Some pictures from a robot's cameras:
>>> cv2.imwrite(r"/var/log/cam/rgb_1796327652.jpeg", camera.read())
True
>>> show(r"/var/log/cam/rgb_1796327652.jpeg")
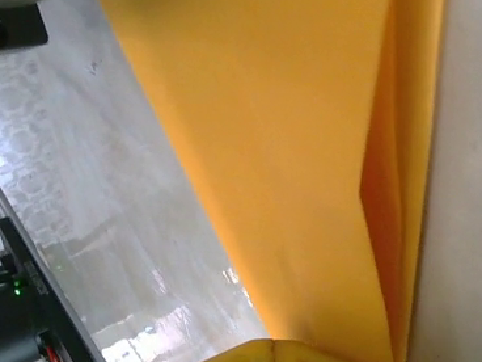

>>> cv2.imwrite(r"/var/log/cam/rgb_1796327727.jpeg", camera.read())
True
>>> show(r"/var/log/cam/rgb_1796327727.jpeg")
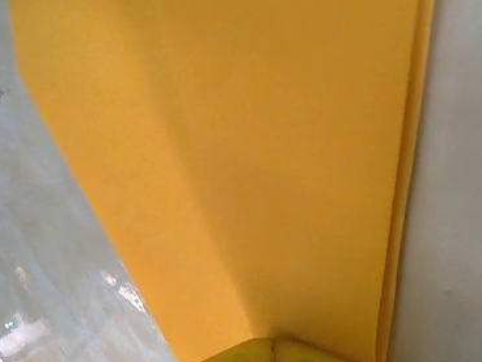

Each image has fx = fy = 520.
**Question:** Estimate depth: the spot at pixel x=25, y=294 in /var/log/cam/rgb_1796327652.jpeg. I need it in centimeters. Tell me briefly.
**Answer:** About 38.1 cm.

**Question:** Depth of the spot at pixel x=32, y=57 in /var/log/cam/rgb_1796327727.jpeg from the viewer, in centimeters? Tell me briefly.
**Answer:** Looks like 12.0 cm.

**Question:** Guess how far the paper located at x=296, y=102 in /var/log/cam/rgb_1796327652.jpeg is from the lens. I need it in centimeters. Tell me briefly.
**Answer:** About 6.6 cm.

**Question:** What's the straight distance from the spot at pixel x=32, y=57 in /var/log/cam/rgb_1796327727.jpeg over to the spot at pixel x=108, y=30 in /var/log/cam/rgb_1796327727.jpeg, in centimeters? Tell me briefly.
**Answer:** 3.5 cm

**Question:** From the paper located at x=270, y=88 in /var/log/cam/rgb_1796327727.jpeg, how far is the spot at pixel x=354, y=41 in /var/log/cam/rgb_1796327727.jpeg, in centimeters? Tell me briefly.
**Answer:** Estimated: 1.5 cm.

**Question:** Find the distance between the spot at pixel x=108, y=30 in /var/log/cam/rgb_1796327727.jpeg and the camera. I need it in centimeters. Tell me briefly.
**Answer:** Looks like 9.4 cm.

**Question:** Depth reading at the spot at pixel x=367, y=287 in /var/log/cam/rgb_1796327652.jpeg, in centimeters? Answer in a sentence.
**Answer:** It's roughly 6.9 cm from the lens.

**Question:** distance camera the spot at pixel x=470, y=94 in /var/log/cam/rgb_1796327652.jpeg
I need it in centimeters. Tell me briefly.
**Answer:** Looks like 5.1 cm.

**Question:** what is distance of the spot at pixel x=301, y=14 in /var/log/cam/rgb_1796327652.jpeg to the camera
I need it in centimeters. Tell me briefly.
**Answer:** Approximately 6.1 cm.

